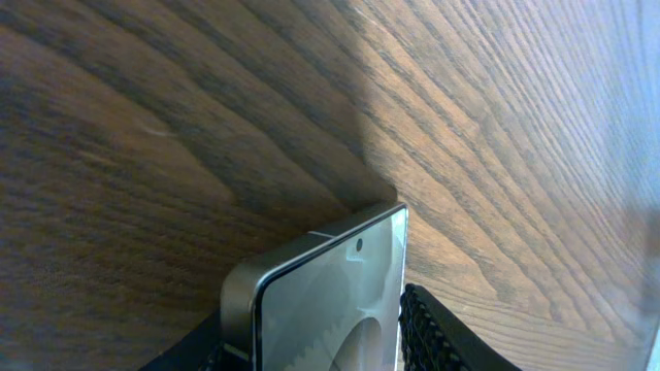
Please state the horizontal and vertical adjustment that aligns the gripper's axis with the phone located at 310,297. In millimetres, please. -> 4 mm left, 18 mm up.
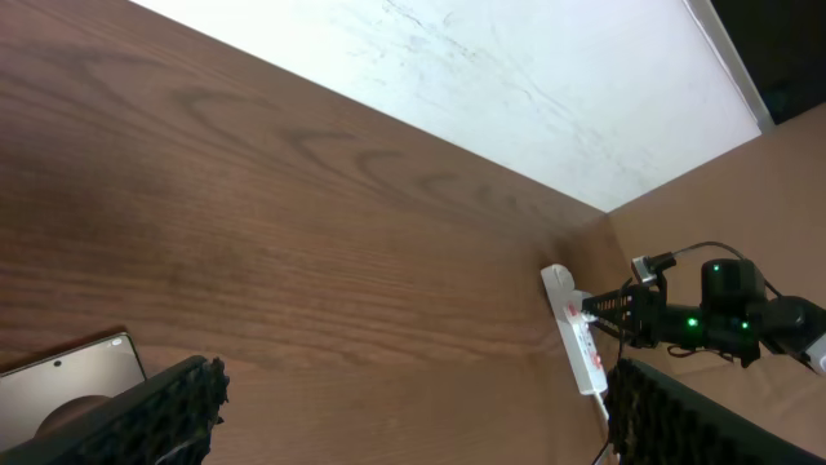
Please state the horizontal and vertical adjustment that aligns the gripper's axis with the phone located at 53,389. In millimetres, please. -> 209 mm left, 115 mm down.
